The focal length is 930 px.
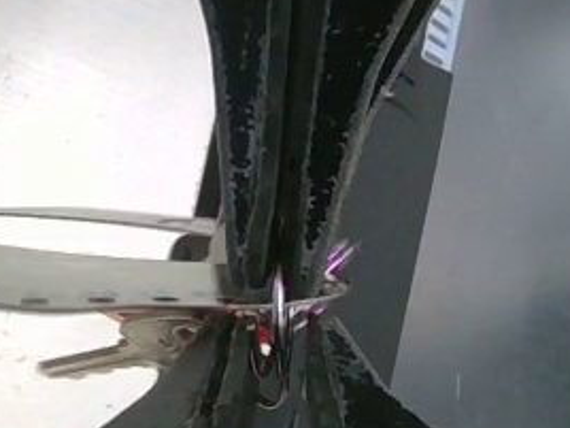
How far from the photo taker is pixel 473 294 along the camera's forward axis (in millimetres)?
580

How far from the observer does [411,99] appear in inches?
21.30

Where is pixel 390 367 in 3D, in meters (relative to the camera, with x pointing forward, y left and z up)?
(0.532, -0.061, -0.088)

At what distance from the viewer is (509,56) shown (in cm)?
60.0

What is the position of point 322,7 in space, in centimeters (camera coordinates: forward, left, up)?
(10.2, -0.4, 2.3)

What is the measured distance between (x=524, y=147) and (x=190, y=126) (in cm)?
26.4

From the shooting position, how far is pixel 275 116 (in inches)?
4.39

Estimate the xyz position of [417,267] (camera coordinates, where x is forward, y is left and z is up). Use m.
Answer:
(0.549, -0.079, -0.032)

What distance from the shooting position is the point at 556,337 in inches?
25.13

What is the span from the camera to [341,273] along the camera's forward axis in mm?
509

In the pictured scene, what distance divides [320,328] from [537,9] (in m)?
0.536

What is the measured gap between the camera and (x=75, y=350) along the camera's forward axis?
408 mm

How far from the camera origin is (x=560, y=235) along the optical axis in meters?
0.639

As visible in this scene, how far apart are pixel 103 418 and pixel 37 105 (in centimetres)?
14.2

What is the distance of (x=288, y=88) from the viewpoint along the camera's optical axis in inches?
4.30

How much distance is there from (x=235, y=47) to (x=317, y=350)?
42 mm
